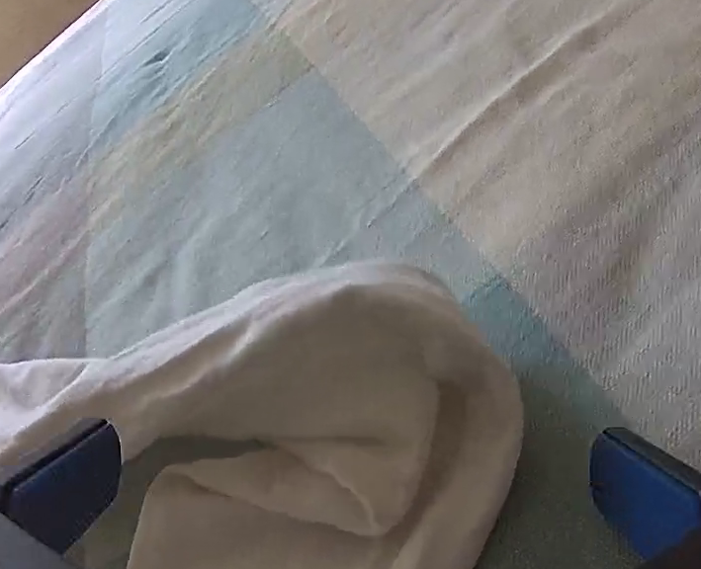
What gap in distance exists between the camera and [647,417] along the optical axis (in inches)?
6.15

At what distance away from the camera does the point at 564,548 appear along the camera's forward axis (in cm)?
14.8

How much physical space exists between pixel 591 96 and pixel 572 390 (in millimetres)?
119

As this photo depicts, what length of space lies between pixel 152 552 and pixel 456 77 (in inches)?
8.86

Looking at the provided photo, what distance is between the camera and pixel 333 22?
0.432 metres

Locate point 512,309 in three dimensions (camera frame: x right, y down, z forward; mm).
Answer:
(45, 7, 203)

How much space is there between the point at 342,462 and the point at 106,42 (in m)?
0.849

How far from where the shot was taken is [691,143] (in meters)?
0.200

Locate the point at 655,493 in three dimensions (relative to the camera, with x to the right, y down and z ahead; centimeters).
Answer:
(4.7, 3.3, 10.5)

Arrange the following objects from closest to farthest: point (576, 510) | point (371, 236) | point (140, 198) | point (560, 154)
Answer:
point (576, 510) → point (560, 154) → point (371, 236) → point (140, 198)

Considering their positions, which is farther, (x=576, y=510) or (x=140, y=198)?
(x=140, y=198)

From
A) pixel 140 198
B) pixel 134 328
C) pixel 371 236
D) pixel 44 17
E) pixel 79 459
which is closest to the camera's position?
pixel 79 459

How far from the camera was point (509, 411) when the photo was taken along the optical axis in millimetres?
166

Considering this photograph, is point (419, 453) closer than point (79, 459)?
No

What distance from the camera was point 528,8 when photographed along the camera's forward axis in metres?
0.312

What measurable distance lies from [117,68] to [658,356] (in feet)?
2.189

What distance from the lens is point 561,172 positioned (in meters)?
0.228

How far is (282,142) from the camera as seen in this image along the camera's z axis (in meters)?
0.364

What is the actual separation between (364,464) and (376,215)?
5.10 inches

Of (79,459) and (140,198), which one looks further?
(140,198)

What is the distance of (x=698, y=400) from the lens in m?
0.150

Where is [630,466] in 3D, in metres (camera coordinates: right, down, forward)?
(0.047, 0.031, 0.115)

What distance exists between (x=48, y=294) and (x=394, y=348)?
0.314 meters
